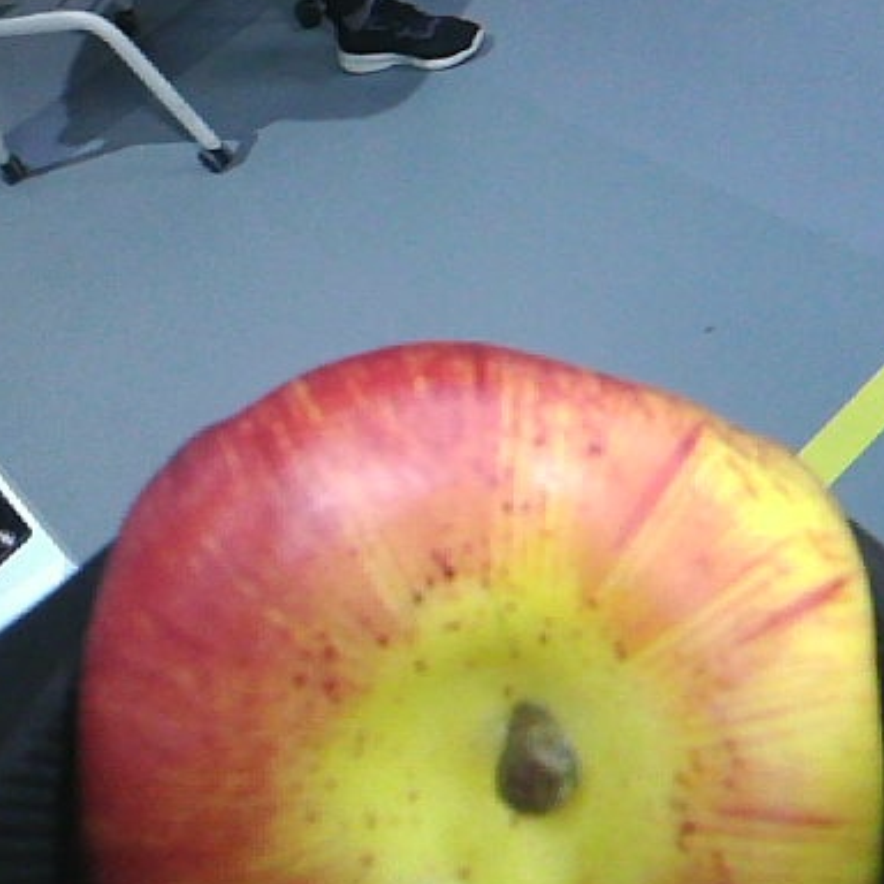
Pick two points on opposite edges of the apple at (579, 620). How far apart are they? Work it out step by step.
True size ≈ 6.3 cm
Endpoints: (93, 620), (871, 620)
Size in pixels = 871 - 93 = 778 px
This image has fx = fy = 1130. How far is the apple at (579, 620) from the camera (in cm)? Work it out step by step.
Distance = focal length × true size / size in pixels = 1130 × 6.3 / 778 = 9.2 cm
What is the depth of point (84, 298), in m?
2.003
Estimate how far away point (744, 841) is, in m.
0.086
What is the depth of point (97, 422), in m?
1.763
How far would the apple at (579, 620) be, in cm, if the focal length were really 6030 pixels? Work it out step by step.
Distance = focal length × true size / size in pixels = 6030 × 6.3 / 778 = 48.8 cm
